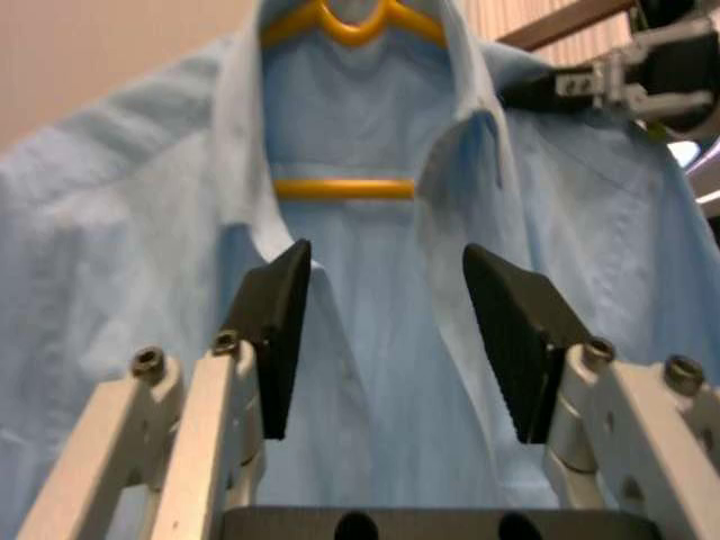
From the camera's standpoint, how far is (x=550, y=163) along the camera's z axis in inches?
12.60

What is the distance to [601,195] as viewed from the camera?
31.4 centimetres

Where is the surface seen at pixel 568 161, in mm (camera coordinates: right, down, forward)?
(190, -74, 323)

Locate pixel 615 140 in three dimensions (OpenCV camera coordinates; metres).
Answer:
(0.229, -0.087, 0.318)

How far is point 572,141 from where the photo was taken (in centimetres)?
32.4

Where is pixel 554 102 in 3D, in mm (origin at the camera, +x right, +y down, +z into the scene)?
(168, -108, 308)

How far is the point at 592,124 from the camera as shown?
32.1 centimetres

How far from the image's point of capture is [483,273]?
12.2cm

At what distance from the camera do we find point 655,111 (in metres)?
0.28

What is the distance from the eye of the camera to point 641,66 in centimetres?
28.0

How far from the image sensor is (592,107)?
0.31 m

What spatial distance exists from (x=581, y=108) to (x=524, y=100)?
51mm

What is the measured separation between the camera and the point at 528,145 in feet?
1.05
